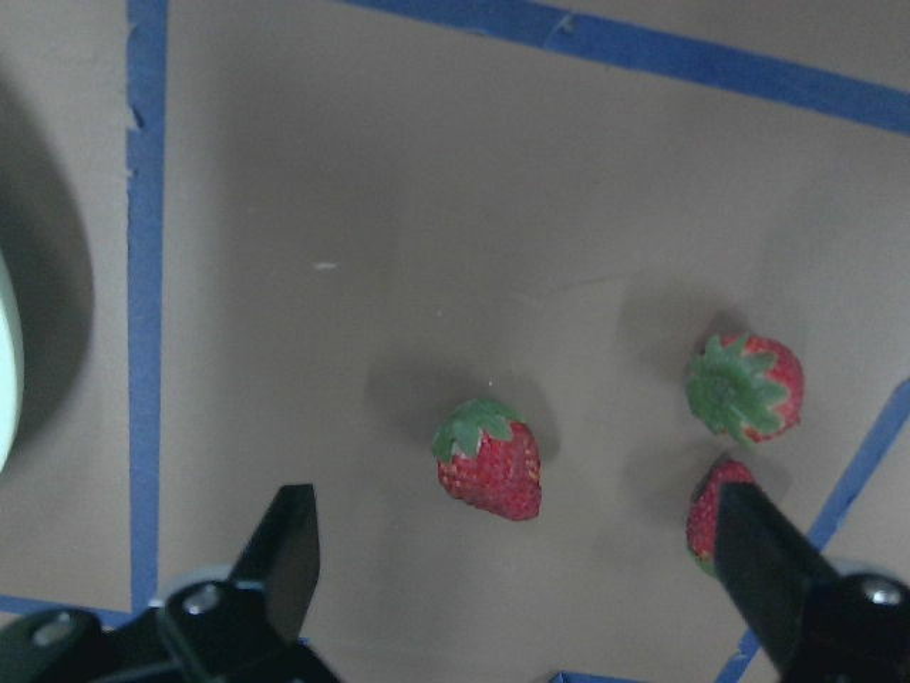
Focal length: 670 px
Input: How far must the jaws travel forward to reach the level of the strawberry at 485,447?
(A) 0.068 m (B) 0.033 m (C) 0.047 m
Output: B
